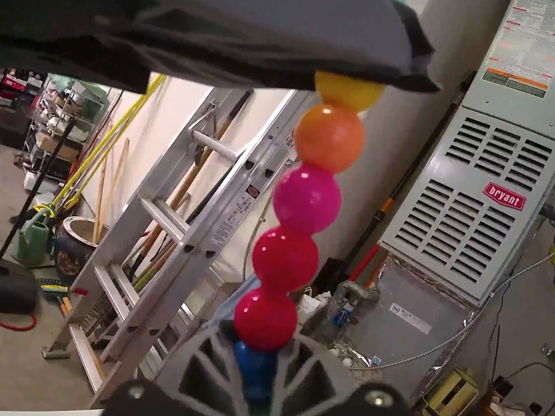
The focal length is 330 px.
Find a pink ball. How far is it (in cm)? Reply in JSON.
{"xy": [307, 206], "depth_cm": 10.0}
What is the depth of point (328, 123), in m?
0.093
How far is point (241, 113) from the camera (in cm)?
156.1
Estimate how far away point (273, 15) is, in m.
0.054
